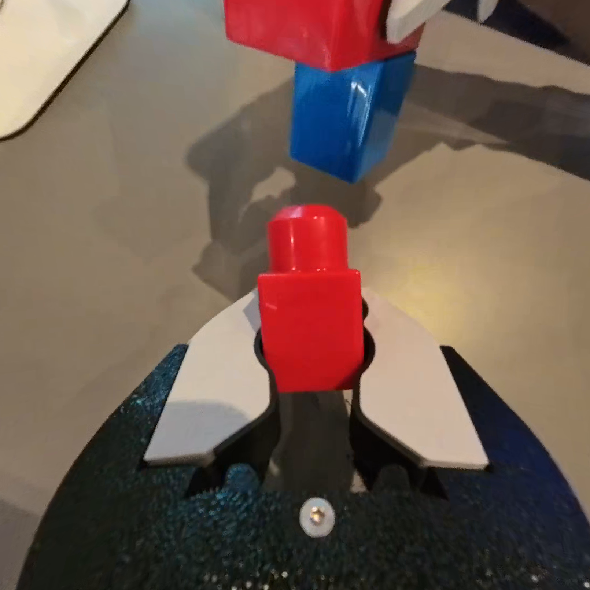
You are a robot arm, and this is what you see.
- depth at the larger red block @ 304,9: 6.4 cm.
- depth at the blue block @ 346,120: 10.0 cm.
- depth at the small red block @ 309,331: 9.0 cm.
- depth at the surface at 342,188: 20.0 cm.
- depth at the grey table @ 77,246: 19.5 cm.
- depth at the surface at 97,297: 18.6 cm.
